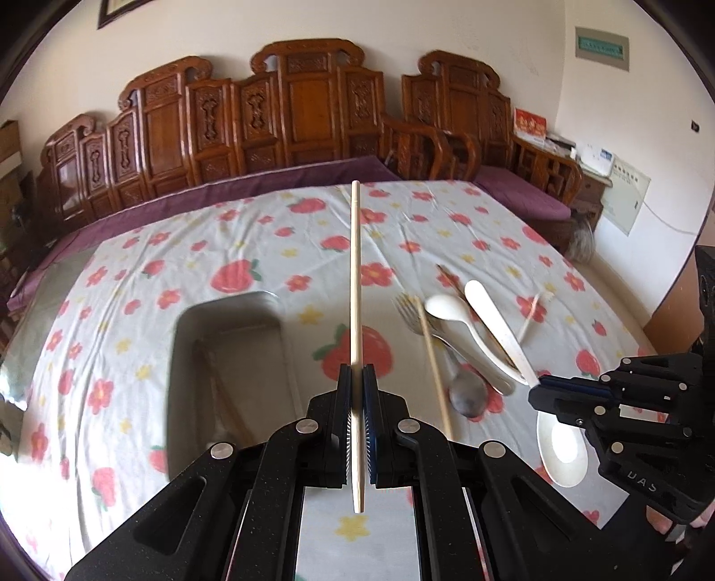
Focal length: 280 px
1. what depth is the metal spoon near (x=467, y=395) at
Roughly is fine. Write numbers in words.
twenty-five centimetres
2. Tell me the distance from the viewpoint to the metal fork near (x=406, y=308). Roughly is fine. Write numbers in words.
thirty-four centimetres
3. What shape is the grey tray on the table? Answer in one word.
Rectangular
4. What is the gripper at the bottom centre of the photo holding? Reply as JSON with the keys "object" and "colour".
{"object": "chopstick", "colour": "pale wood"}
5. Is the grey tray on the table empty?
No, there is a thin wooden stick lying in it.
